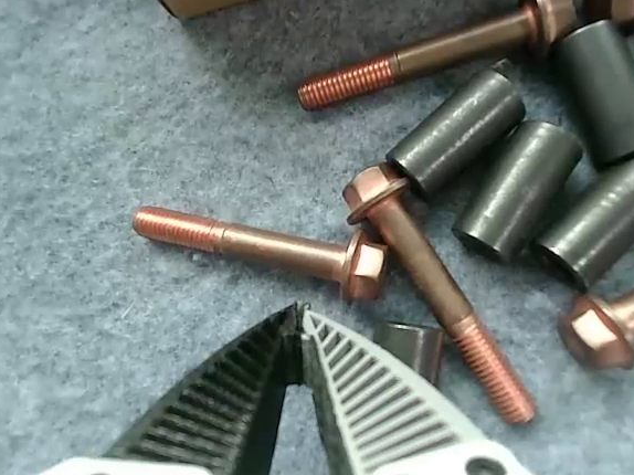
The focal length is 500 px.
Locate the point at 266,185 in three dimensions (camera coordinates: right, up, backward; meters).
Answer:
(-0.015, 0.015, -0.147)

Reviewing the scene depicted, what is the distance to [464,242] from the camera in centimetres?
13.4

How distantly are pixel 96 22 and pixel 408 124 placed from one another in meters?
0.105

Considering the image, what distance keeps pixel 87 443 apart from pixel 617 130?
166 mm

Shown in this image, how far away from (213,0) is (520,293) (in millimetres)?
121

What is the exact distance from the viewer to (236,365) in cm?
10.6

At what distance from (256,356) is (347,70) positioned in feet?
0.270

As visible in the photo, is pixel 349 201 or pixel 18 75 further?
pixel 18 75

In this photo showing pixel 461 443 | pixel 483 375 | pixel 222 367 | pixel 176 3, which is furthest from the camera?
pixel 176 3

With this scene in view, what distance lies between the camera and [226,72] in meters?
0.153

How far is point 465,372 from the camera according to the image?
0.432ft

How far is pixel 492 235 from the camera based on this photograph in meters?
0.121

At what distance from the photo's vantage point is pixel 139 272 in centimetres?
15.1

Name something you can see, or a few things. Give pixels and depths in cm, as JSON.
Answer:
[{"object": "short sleeve", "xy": [412, 346], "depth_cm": 11.9}]

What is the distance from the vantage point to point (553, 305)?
5.12 inches

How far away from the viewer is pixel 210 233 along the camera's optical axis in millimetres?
140

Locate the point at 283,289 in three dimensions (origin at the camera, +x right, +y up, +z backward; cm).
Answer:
(-1.0, -1.5, -14.3)

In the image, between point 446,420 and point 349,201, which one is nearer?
point 446,420
